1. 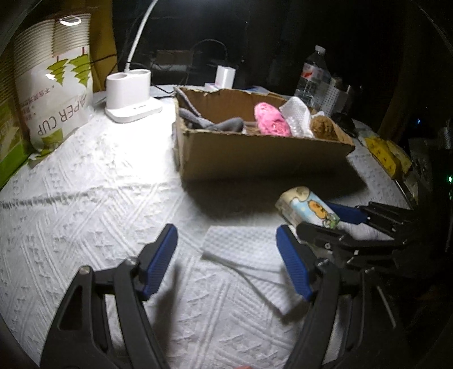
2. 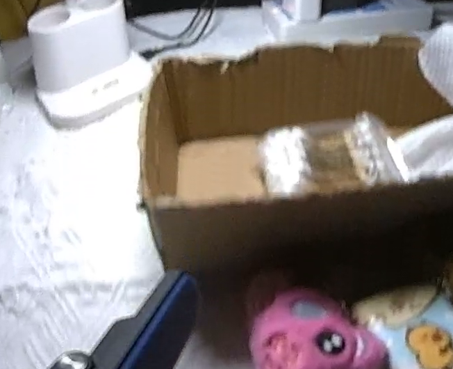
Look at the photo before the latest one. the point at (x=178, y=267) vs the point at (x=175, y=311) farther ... The point at (x=178, y=267)
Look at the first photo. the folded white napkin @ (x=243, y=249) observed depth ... 0.140 meters
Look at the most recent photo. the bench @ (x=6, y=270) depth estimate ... 0.239 meters
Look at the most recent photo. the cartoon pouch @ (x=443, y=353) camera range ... 0.154 meters
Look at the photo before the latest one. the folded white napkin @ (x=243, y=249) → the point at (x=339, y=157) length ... 0.211 meters
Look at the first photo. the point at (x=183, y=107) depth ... 0.195 meters
